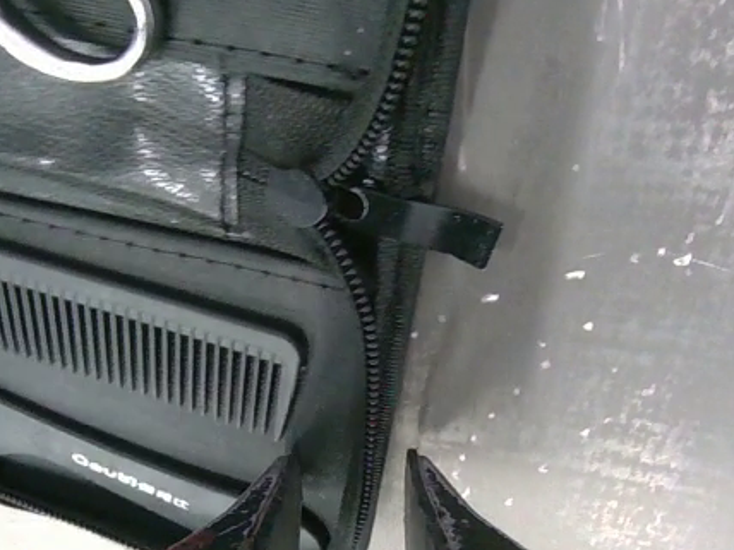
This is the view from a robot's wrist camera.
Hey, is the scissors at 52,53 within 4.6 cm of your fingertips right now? no
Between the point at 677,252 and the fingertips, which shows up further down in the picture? the fingertips
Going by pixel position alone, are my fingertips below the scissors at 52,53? yes
